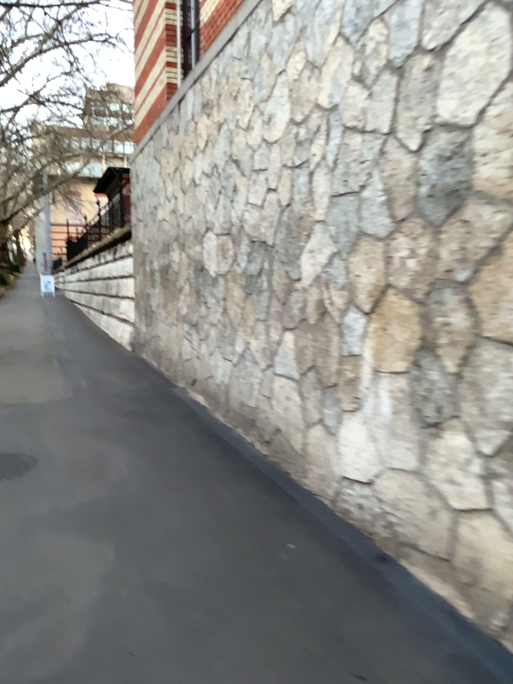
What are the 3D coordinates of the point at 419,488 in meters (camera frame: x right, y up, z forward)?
(0.81, -0.76, 2.79)

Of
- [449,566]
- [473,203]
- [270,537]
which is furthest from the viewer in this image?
[270,537]

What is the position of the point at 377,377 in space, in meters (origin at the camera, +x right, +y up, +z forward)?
(0.68, -0.24, 3.14)

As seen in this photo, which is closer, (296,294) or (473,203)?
(473,203)

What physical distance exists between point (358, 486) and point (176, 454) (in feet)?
6.25

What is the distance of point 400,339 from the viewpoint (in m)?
2.91

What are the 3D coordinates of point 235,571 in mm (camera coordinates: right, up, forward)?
(-104, -1216, 2891)

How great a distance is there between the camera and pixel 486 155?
2.30 m

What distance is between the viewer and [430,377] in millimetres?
2689

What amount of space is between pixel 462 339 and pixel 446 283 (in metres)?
0.27

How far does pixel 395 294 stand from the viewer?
9.61 ft

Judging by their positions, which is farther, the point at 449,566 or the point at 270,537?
the point at 270,537

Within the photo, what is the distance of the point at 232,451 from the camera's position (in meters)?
4.84

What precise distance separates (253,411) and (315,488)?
120cm

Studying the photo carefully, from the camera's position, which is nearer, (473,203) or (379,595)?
(473,203)

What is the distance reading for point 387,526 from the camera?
3.06 m

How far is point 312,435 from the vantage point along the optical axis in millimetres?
3912

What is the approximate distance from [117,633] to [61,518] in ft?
4.34

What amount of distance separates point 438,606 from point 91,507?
7.37 ft

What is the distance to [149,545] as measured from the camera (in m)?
3.20

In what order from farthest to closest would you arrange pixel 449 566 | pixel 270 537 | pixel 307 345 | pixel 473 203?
1. pixel 307 345
2. pixel 270 537
3. pixel 449 566
4. pixel 473 203

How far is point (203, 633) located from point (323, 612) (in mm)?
542

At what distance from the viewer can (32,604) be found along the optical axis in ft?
8.75
